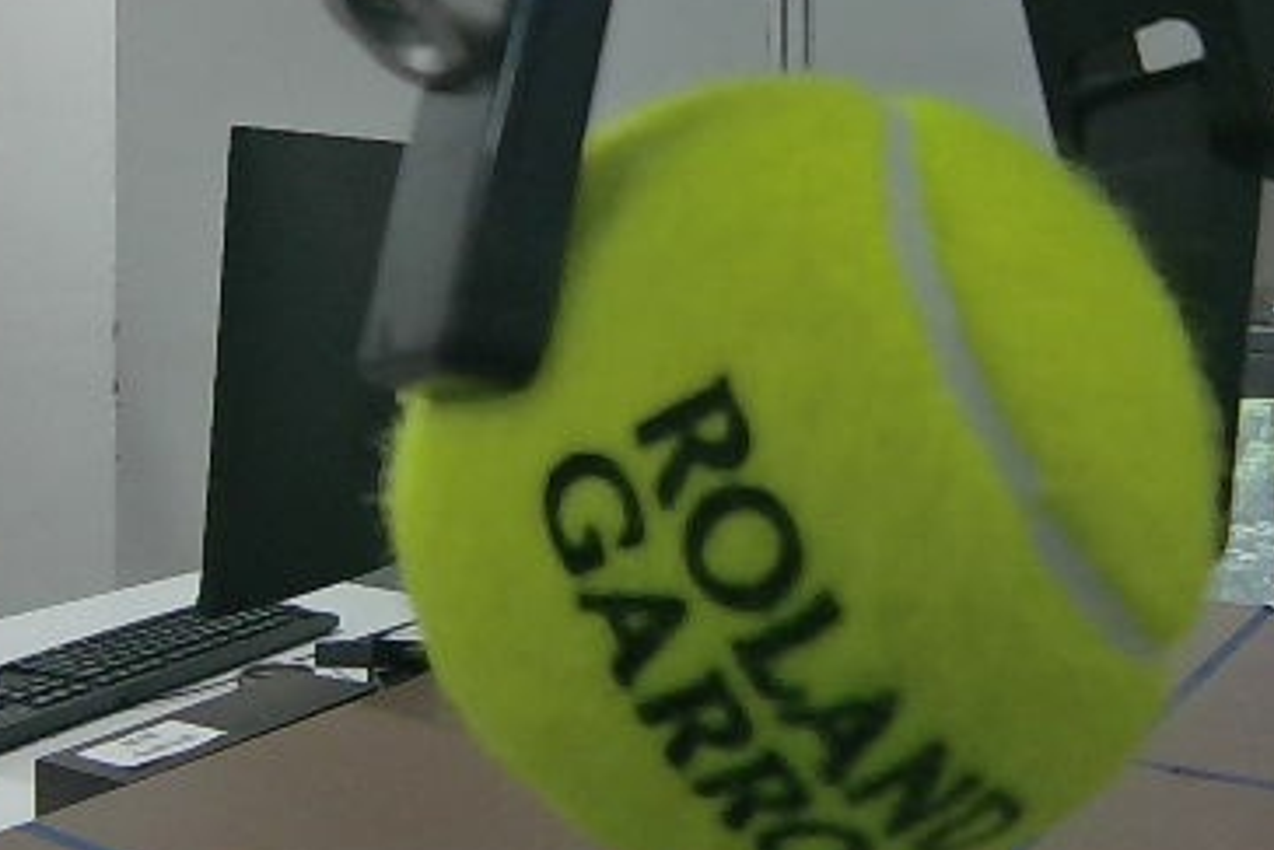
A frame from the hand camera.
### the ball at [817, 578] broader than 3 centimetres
yes

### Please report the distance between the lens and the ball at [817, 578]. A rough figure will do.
14 centimetres

